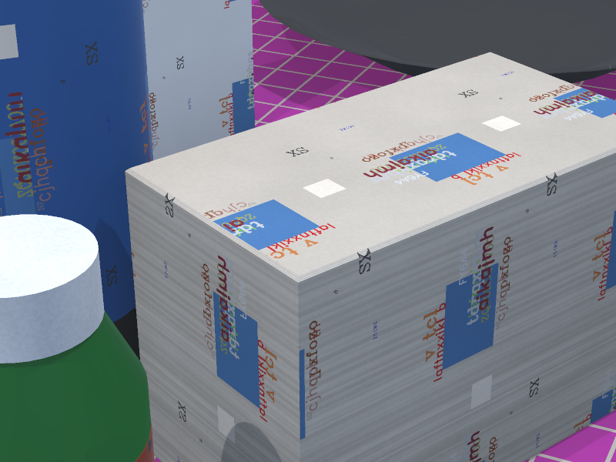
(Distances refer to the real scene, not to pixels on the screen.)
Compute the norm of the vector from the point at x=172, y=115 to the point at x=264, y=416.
Best guess: 0.221 m.
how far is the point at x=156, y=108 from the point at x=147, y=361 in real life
0.175 m or so.
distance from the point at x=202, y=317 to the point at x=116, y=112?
Straight line: 0.050 m.
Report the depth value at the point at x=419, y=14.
Around 0.620 m.
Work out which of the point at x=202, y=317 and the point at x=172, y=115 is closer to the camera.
The point at x=202, y=317 is nearer.
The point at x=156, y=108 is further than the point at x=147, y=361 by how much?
Looks like 0.157 m.
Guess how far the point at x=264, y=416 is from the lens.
The point at x=264, y=416 sits about 0.286 m away.
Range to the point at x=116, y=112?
Approximately 0.301 m.
